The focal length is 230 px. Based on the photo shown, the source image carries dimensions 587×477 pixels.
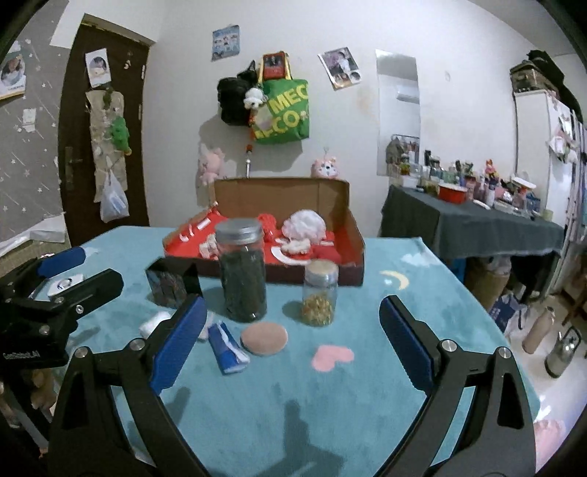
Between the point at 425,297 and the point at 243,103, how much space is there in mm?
1239

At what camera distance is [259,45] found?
110.5 centimetres

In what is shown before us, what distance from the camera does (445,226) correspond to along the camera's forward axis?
0.72 m

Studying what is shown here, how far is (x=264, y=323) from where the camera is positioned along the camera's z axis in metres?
0.26

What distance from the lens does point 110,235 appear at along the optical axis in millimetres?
569

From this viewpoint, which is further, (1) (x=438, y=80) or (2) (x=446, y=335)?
(1) (x=438, y=80)

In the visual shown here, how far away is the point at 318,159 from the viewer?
134.9cm

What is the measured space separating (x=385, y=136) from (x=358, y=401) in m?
1.43

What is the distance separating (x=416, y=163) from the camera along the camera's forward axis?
50.01 inches

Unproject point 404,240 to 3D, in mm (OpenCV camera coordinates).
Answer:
(295, 16, 543)

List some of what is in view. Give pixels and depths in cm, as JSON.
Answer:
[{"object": "white fluffy ball", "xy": [307, 222], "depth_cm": 50.1}, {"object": "cluttered side table", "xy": [470, 224], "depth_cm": 70.3}, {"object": "dark printed box", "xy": [172, 283], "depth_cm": 26.8}, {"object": "round tan sponge", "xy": [264, 338], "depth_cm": 24.1}, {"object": "rolled blue-and-white cloth", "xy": [226, 349], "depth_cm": 21.1}]

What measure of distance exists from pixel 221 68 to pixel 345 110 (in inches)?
34.83

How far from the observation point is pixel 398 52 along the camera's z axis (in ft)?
3.31

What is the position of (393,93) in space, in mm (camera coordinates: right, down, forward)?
(645, -894, 1130)

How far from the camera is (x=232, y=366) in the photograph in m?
0.19

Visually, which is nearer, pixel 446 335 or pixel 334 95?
pixel 446 335

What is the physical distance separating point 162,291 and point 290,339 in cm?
18.9

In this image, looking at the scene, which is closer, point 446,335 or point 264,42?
point 446,335
